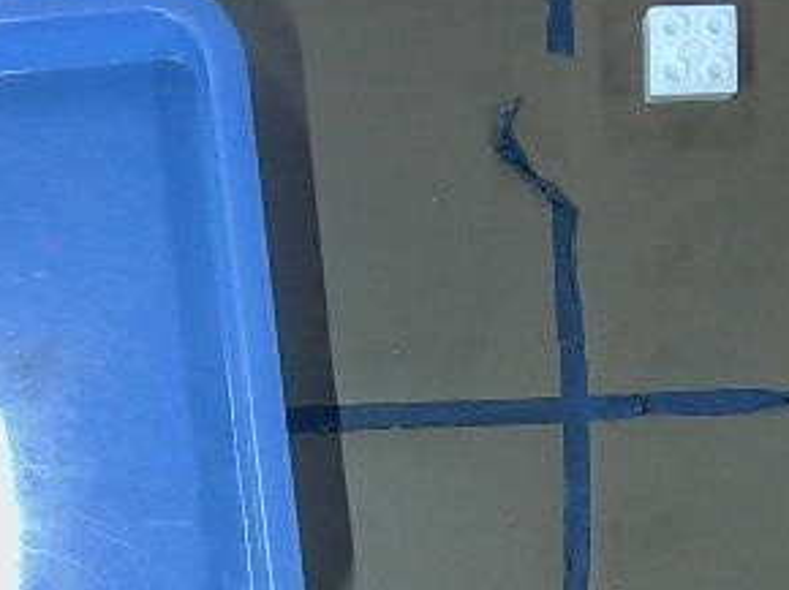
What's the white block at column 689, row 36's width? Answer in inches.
~1.3 inches
